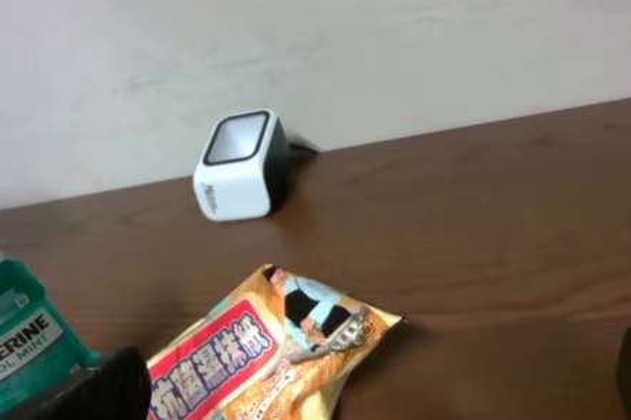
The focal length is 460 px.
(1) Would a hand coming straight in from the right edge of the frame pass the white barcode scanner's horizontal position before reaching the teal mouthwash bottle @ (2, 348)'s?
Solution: yes
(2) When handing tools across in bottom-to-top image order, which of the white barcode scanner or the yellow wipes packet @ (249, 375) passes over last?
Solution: the white barcode scanner
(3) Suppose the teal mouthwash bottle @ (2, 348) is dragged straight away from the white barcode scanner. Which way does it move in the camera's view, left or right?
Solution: left
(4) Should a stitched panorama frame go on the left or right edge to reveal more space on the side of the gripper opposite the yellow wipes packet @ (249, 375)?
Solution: right
